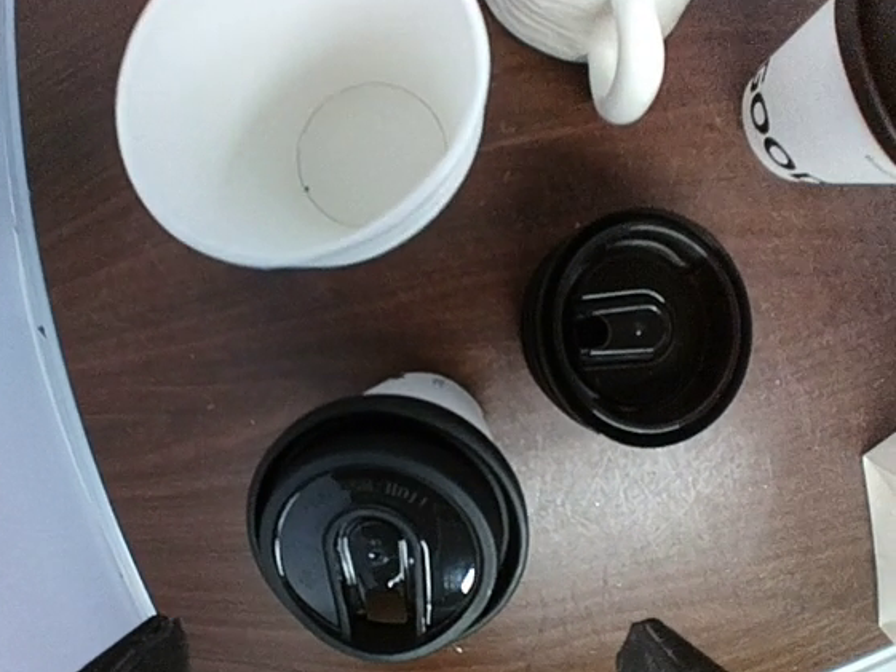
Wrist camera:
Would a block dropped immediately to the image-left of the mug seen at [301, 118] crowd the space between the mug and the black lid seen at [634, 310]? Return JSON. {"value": "no"}
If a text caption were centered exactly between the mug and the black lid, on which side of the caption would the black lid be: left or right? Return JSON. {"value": "right"}
